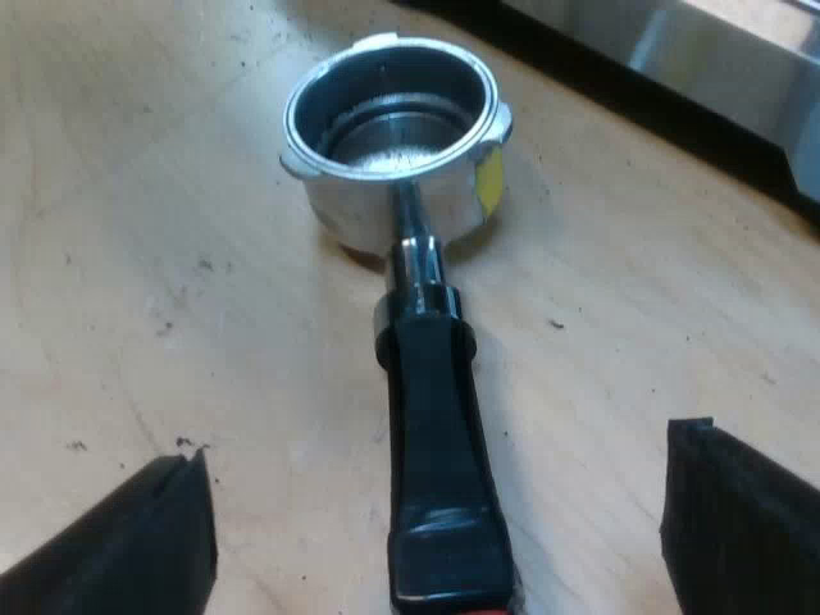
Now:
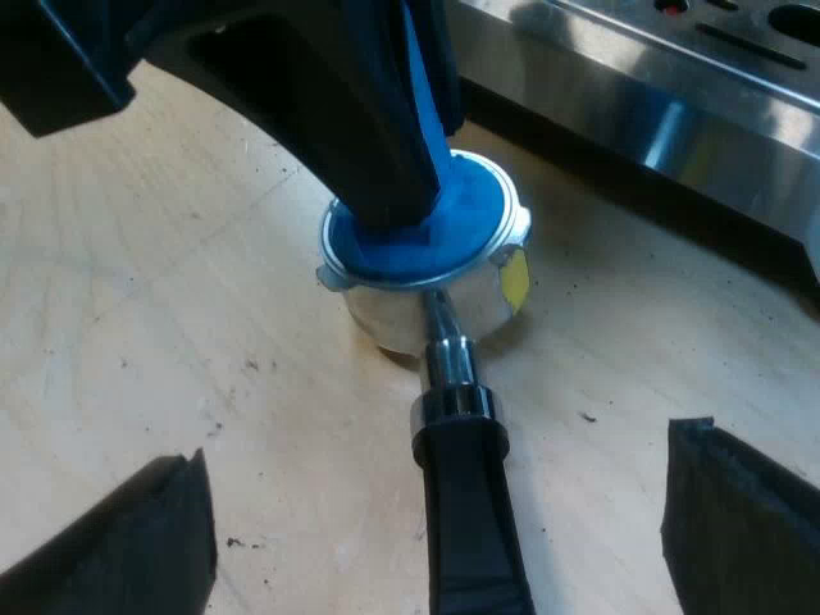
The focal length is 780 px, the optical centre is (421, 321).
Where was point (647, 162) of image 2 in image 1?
[629, 61]
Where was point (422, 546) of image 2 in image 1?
[382, 449]
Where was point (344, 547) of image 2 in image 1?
[299, 449]
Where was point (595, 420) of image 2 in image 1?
[563, 327]
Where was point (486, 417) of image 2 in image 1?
[454, 317]
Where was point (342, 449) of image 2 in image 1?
[300, 351]
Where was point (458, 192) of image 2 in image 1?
moved
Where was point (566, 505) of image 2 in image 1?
[531, 410]
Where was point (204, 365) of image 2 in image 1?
[154, 264]
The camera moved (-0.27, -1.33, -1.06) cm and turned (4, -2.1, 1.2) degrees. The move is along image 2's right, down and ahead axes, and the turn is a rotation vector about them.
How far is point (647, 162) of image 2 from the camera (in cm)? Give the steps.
Same point in image 1: (629, 61)
Lens distortion: small
Without the rotation = (629, 61) rotated by (-4, 2.1, -1.2) degrees = (650, 113)
Shift in y = 113 - 162 = -49 px
Pixels from centre = 113 - 321 = -208 px
Depth = (focal length * move down - pixels from centre * move ahead) / shift = (780 * (-1.33) - (-208) * (-1.06)) / (-49) = (-1037.4 - 220.48) / (-49) = -1257.88 / (-49) = 25.7 cm
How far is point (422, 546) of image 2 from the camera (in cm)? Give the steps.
Same point in image 1: (382, 449)
Lens distortion: small
Without the rotation = (382, 449) rotated by (-4, 2.1, -1.2) degrees = (414, 506)
Shift in y = 506 - 546 = -40 px
Pixels from centre = 506 - 321 = 185 px
Depth = (focal length * move down - pixels from centre * move ahead) / shift = (780 * (-1.33) - 185 * (-1.06)) / (-40) = (-1037.4 - (-196.1)) / (-40) = -841.3 / (-40) = 21.0 cm
